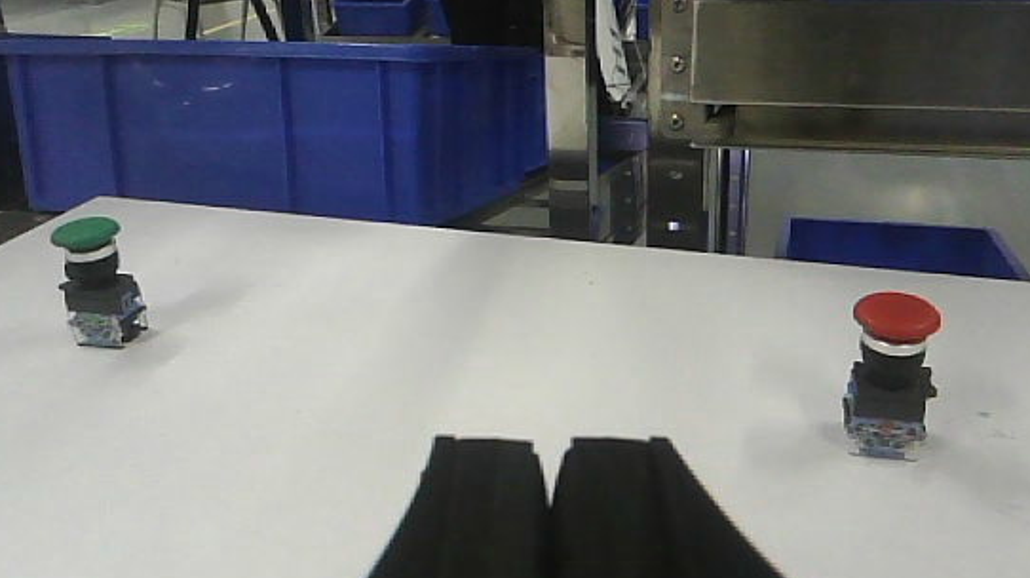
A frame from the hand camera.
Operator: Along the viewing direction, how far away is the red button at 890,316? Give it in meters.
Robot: About 0.433 meters.
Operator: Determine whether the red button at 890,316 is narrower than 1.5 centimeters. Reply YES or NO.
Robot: NO.
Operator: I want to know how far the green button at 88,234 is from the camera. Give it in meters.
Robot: About 0.560 meters.
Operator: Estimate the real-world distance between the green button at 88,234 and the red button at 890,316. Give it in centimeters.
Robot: About 45.1 centimeters.
